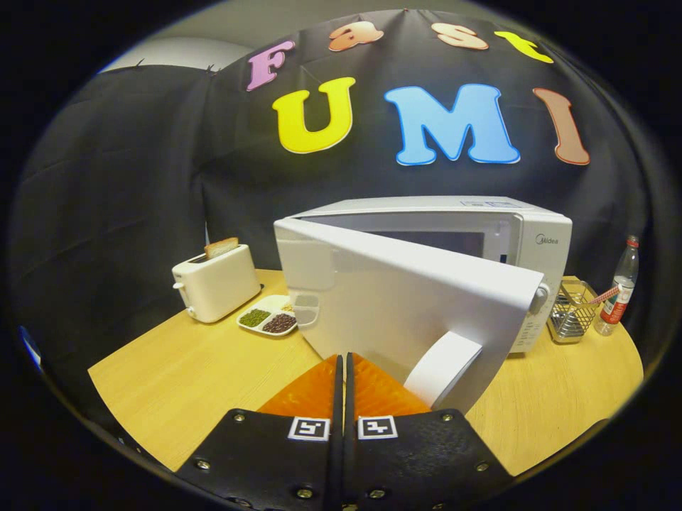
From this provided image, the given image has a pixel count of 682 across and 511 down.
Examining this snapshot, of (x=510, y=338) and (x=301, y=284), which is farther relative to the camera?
(x=301, y=284)

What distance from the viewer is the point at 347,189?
0.68m

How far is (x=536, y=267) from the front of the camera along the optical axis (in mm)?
197

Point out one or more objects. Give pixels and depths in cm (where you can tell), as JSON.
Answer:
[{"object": "white microwave", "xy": [526, 241], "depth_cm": 19.4}, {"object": "wooden bench", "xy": [185, 397], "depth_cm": 23.5}, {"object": "white toaster", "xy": [217, 284], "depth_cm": 49.1}, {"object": "small wire basket", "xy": [572, 312]}]

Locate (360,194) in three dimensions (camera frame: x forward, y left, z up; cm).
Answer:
(67.5, -5.8, 20.9)

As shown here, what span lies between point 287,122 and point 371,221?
0.67 metres

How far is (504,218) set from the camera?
0.703ft

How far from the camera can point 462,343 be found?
0.320 ft

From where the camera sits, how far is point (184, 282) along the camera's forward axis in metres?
0.44

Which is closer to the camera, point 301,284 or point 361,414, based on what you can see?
point 361,414

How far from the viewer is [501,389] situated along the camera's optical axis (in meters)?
0.20

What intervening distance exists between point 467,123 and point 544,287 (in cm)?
54.1

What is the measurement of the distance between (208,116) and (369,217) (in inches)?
41.97

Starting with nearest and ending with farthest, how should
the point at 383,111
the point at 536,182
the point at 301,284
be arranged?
the point at 301,284
the point at 536,182
the point at 383,111

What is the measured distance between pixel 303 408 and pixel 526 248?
264mm

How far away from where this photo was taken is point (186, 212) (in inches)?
32.19

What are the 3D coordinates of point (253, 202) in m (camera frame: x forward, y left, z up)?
(0.811, 0.326, 0.229)

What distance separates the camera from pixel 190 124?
72.1 centimetres
